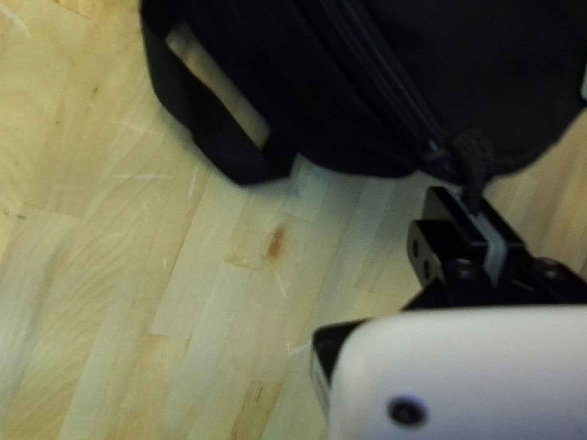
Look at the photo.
The photo places the spot at (x=61, y=120) at a depth of 8.1 in.
In this image, the depth of the spot at (x=456, y=417) is roughly 2.7 in.
The spot at (x=223, y=32) sits 8.7 in from the camera.
Of the spot at (x=185, y=85) and the spot at (x=305, y=298), the one nearer the lens is the spot at (x=185, y=85).
The depth of the spot at (x=20, y=320) is 8.6 in.
The spot at (x=226, y=364) sits 11.3 in from the camera.
